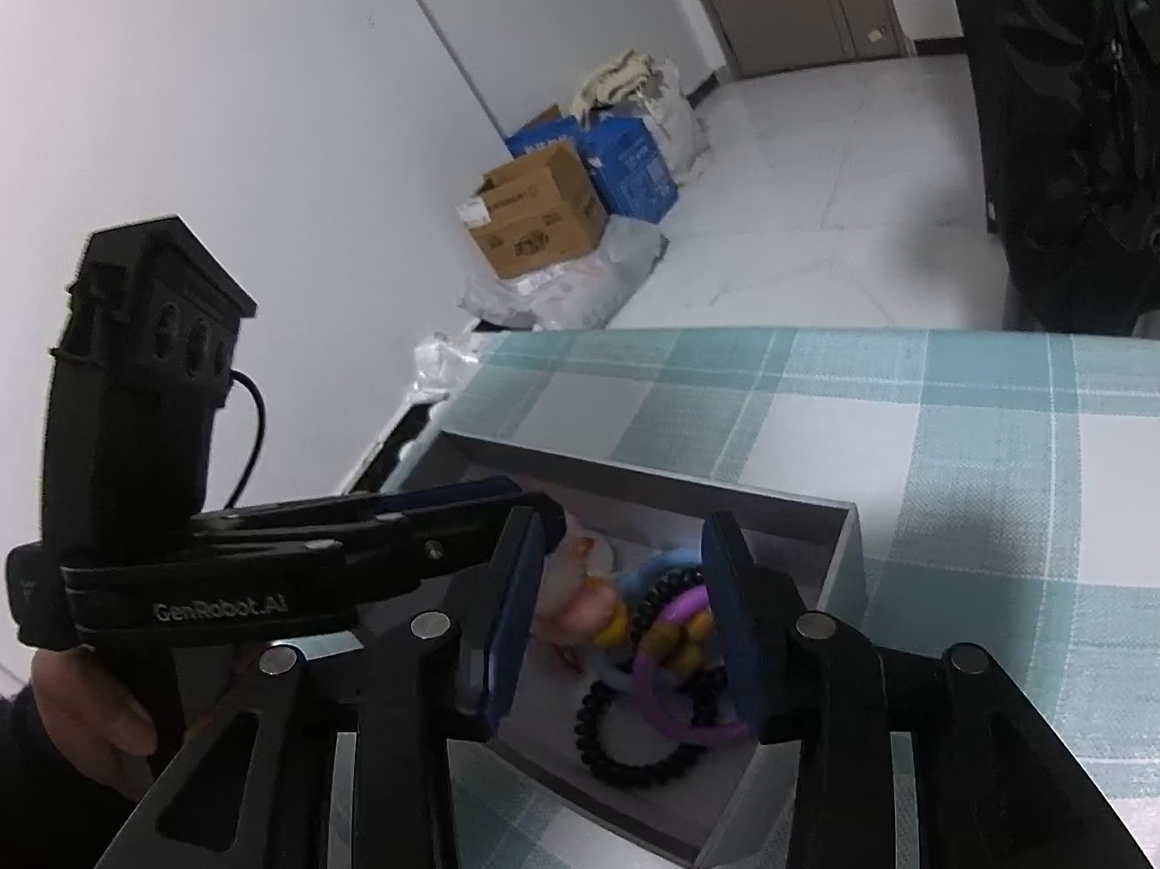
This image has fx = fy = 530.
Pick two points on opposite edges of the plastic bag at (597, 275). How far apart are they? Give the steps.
Actual size ≈ 43.5 cm
Endpoints: (491, 322), (663, 246)
Size in the image = √((663 - 491)² + (322 - 246)²) = 188 px
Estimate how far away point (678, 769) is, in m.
0.136
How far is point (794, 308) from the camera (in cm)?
92.6
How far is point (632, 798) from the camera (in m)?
0.135
